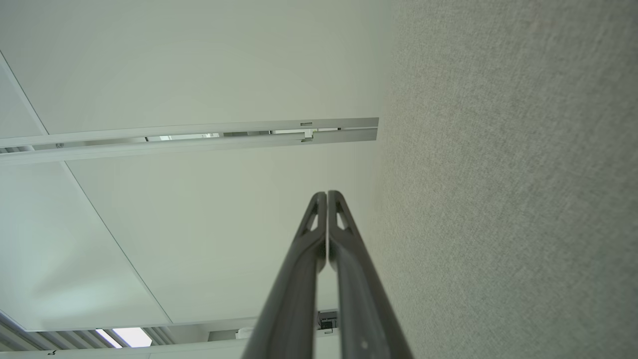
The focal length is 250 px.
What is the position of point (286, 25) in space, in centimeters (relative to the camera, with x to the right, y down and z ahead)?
(-7.8, -37.3, 60.0)

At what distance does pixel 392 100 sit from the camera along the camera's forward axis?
0.348 metres

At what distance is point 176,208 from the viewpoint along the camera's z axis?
2.901 feet

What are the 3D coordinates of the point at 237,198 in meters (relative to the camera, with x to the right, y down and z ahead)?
(-0.288, 0.072, 0.877)

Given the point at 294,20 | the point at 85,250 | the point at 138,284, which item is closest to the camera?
the point at 294,20

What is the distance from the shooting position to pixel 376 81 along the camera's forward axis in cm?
68.8

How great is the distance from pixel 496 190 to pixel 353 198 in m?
0.744

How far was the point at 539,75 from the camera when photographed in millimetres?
129

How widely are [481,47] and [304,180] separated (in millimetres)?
711

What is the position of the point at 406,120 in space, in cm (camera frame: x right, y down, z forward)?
(10.6, -6.9, 29.8)

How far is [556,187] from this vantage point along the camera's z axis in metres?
0.125

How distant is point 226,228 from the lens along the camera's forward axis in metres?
0.949

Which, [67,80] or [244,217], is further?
[244,217]

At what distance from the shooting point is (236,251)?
1.021 meters

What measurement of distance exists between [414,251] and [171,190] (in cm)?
82.9

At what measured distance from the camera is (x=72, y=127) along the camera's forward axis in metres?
0.696

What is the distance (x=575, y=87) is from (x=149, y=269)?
1341mm

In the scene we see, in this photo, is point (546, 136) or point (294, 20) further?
point (294, 20)

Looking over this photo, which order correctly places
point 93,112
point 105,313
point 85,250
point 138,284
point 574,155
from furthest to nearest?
point 105,313 > point 138,284 > point 85,250 > point 93,112 > point 574,155

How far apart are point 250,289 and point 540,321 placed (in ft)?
3.993

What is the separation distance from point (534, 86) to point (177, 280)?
4.379ft

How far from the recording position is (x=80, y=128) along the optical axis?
0.699m

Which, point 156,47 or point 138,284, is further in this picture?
point 138,284
